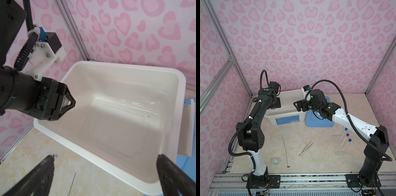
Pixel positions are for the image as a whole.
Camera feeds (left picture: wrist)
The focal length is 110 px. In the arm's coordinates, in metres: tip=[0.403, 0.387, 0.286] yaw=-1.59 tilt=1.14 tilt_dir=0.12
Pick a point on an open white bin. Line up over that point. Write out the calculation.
Open white bin: at (181, 81)
Spot straight below the gripper: (122, 172)
Offset right in the picture ≈ 0.139 m
Offset up in the picture ≈ 0.146 m
Picture right, in the arm's axes = (cos(yaw), sin(yaw)) = (cos(-1.59), sin(-1.59)) = (-0.019, -1.000)
Picture up, in the arm's axes = (-sin(yaw), cos(yaw)) = (1.000, -0.019)
Move = offset right × picture right + offset up × picture up = 0.139 × (-0.019, -1.000) + 0.146 × (1.000, -0.019) = (0.143, -0.142) m
New position = tip + move = (0.403, 0.387) + (0.143, -0.142) = (0.546, 0.245) m
Distance to move = √(0.143² + (-0.142)²) = 0.202 m
Lined up already (within 0.02 m)? 0.202 ≥ 0.02, so no
